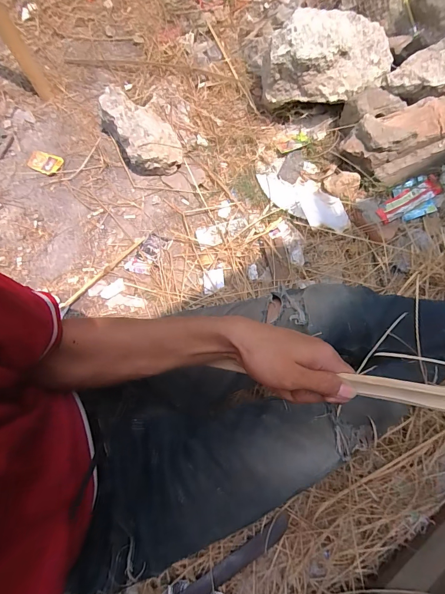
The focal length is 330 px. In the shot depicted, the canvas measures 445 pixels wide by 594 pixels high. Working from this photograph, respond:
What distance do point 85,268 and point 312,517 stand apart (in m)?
0.818

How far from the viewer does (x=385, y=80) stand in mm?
951

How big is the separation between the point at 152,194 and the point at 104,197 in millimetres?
145

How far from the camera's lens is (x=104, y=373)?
38.8 cm

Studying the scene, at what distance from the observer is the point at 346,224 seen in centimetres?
90.9

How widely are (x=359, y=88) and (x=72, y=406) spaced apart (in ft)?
3.473

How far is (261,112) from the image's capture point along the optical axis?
3.465 ft

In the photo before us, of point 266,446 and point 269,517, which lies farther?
point 269,517

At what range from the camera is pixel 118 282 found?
923 millimetres

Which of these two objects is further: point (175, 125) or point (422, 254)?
point (175, 125)

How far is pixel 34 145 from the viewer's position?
1.054 metres

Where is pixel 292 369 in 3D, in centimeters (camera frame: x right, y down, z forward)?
(6.7, 6.9, 32.0)

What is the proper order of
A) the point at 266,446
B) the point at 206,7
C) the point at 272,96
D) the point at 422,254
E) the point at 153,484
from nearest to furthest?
1. the point at 153,484
2. the point at 266,446
3. the point at 422,254
4. the point at 272,96
5. the point at 206,7

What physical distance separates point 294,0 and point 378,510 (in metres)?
1.582

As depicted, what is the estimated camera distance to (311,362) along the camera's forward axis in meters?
0.324

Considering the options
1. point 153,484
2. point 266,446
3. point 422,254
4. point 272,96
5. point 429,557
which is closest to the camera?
point 153,484

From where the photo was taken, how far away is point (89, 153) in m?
1.034

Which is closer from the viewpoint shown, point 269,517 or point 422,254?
point 269,517

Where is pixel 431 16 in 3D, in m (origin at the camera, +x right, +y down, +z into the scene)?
(0.609, -0.814, 0.972)

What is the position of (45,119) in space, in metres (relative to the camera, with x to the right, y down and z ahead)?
(-0.564, -0.564, 1.066)

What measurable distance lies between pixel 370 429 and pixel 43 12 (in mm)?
1569

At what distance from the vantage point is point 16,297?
31.6 centimetres

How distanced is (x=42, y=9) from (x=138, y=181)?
72.5 cm
